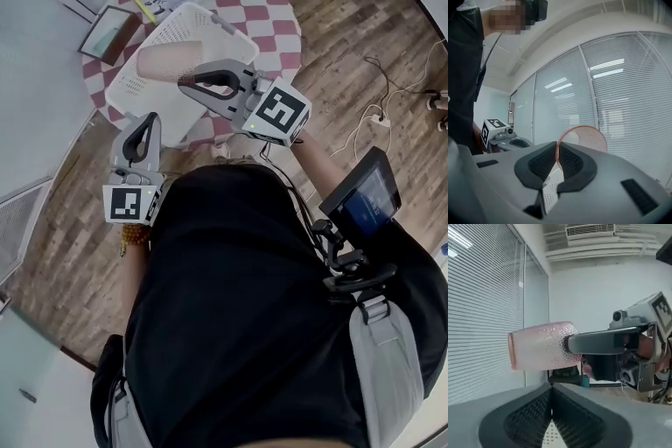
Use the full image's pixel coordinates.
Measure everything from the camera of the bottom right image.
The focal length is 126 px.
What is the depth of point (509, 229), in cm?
115.5
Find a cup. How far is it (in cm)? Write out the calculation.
Location: (538, 346)
Endpoints: (539, 325), (547, 370)
Size in pixels = sqrt((547 - 539)**2 + (370 - 325)**2) = 46 px
Actual size ~ 6.1 cm
Depth = focal length * actual size / size in pixels = 126 * 6.1 / 46 = 16.7 cm
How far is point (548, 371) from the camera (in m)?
2.114
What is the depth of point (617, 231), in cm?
202.2
